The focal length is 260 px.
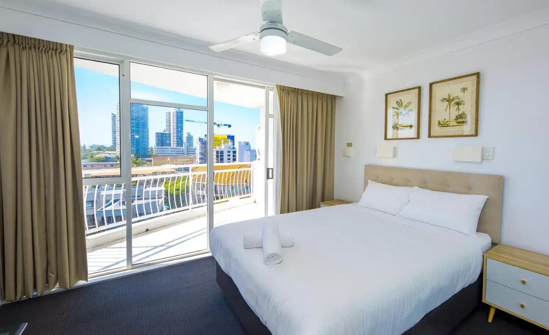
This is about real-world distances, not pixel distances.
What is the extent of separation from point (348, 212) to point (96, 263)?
2.99 meters

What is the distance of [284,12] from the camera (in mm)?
2231

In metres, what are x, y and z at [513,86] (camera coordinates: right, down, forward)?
(2.21, -0.74, 2.25)

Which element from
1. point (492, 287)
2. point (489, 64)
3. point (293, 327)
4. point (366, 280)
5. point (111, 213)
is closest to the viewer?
point (293, 327)

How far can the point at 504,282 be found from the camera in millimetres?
1890

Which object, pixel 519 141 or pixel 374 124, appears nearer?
pixel 519 141

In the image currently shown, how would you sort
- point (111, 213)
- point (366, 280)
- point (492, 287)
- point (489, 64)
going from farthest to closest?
1. point (111, 213)
2. point (489, 64)
3. point (492, 287)
4. point (366, 280)

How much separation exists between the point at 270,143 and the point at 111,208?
7.19ft

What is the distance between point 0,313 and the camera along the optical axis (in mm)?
2261

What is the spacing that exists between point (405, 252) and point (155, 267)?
2.72 meters

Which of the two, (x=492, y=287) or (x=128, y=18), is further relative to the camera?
(x=128, y=18)

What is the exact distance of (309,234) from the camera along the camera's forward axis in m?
2.25

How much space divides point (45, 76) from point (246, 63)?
2.00m

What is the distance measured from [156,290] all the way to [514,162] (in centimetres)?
364

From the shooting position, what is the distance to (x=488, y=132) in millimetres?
2416

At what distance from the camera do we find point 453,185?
8.64 feet

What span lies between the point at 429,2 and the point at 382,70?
1.53 metres

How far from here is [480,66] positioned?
8.14ft

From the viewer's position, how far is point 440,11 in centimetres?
209

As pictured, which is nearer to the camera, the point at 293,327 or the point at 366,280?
the point at 293,327

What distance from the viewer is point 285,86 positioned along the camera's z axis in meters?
3.77

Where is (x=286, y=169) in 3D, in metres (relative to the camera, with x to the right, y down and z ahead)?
(0.20, 0.04, 3.85)

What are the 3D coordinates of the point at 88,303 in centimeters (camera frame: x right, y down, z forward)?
(-168, 124, 241)
